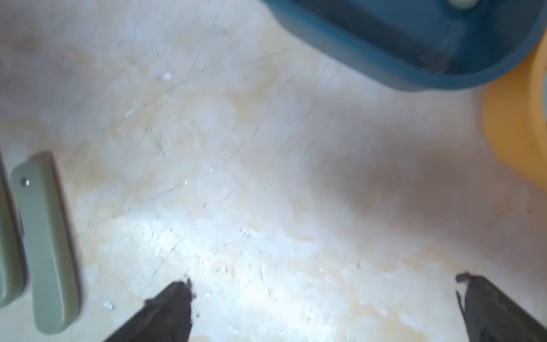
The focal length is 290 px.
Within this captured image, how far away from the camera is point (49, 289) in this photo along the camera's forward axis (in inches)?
8.17

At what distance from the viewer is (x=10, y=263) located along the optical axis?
0.698 ft

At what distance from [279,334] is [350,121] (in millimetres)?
139

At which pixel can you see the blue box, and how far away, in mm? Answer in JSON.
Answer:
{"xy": [356, 45], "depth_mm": 119}

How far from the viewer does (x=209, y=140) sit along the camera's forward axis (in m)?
0.201

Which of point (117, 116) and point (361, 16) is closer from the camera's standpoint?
point (361, 16)

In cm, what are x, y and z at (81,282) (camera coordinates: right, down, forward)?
(-12.0, 6.5, 21.6)

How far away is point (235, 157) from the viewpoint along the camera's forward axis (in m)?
0.199

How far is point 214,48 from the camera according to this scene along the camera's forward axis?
0.198 meters

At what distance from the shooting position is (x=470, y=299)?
84 mm

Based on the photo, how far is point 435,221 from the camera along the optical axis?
181 millimetres

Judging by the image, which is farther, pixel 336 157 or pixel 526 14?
pixel 336 157

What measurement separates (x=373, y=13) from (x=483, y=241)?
0.163 meters

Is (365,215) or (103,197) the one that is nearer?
(365,215)

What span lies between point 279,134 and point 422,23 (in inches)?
4.77

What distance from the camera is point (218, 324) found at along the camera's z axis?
0.204 m

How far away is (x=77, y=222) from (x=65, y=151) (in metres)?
0.044

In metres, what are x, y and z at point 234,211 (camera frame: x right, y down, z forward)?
(-0.024, 0.024, 0.200)
